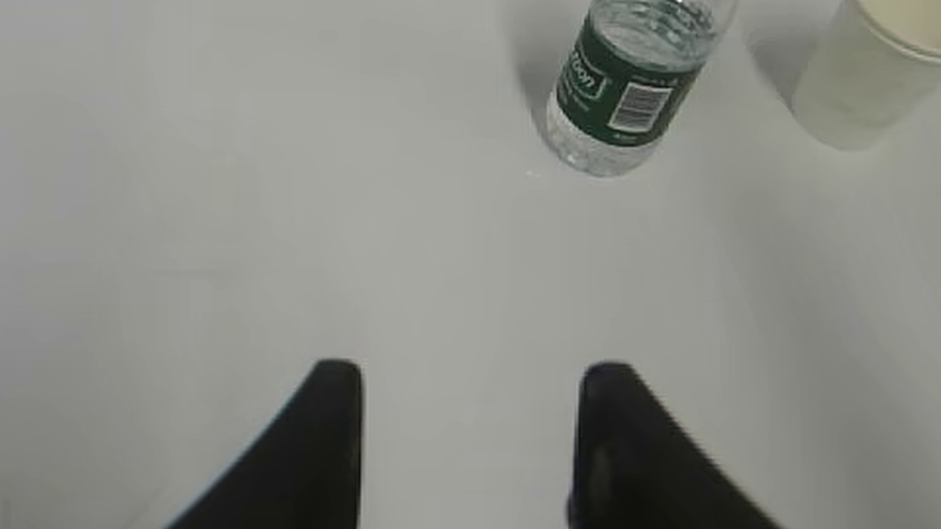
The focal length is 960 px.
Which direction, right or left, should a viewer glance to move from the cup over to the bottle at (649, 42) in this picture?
Left
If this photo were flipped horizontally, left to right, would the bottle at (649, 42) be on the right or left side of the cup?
Right
